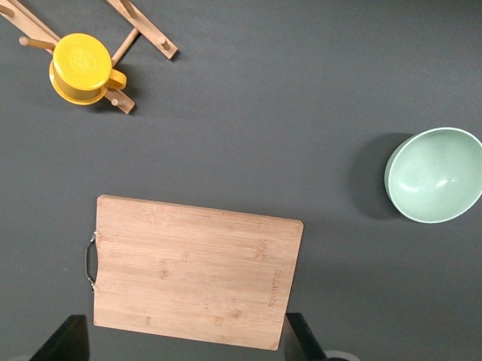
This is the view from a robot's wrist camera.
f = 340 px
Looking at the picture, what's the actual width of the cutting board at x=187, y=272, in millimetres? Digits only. 325
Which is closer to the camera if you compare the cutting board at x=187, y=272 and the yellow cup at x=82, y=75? yellow cup
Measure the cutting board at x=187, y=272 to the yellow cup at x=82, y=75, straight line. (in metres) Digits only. 0.332
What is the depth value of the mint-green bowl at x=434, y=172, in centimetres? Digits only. 50.6
